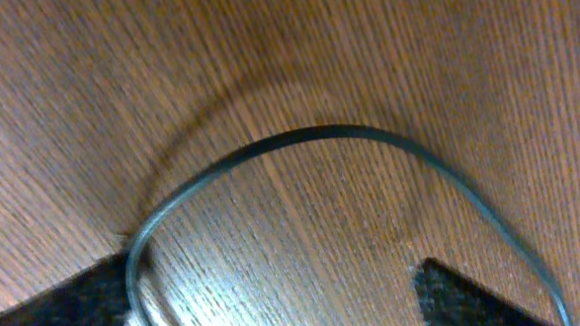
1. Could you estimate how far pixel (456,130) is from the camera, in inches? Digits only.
3.8
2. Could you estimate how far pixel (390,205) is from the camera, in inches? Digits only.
4.0
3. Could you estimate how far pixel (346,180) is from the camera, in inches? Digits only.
3.8
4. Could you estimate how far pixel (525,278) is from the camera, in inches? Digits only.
4.7
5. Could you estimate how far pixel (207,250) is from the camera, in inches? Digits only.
3.9
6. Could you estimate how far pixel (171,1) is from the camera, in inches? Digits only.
3.0
